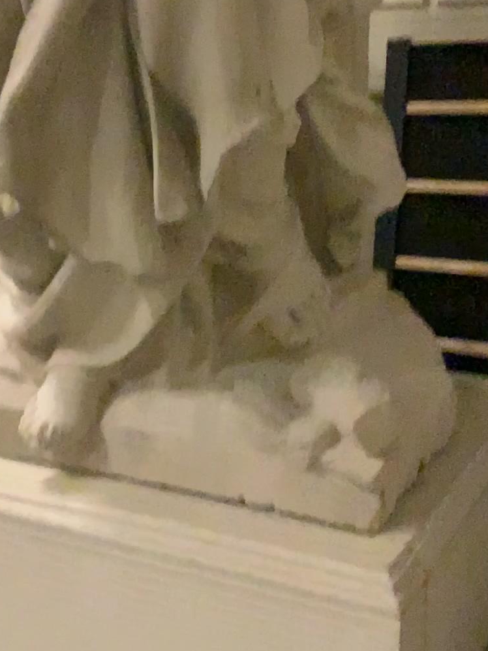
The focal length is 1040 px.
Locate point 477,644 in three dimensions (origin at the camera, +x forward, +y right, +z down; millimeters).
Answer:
(2576, 554, 752)

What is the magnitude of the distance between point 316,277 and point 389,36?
1.36 metres

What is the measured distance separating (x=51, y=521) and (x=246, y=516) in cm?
45

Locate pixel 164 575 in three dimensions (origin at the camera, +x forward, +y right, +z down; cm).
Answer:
(223, -17, 52)

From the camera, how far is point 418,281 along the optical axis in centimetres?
333

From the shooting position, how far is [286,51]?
182 cm

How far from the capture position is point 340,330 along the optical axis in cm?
230

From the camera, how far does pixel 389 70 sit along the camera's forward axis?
3.37 meters

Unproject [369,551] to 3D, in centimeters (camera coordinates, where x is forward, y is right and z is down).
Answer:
(206, 24, 43)

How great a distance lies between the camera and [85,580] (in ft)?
7.70

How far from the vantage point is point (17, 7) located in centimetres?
187

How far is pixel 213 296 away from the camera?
241 centimetres

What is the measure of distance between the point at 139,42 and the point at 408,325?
4.13ft

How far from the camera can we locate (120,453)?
2409 millimetres

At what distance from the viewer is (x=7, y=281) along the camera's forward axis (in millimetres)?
2342

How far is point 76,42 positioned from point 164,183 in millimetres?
290
